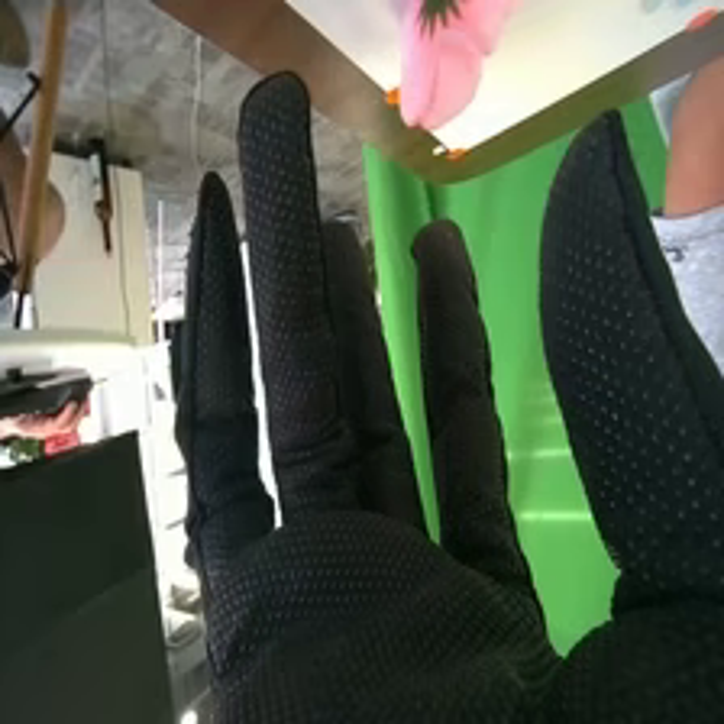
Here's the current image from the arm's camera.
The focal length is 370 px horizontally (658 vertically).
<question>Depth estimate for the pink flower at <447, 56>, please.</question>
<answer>11.5 centimeters.</answer>
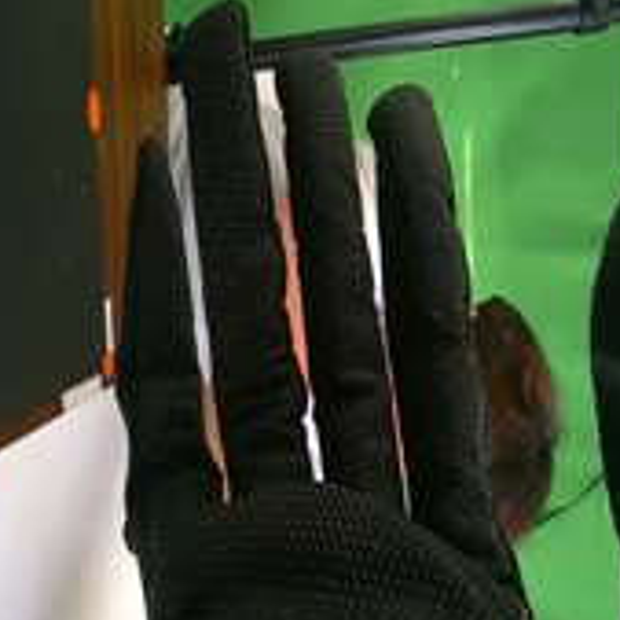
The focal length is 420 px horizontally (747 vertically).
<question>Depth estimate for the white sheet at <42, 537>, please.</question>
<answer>25.3 centimeters.</answer>
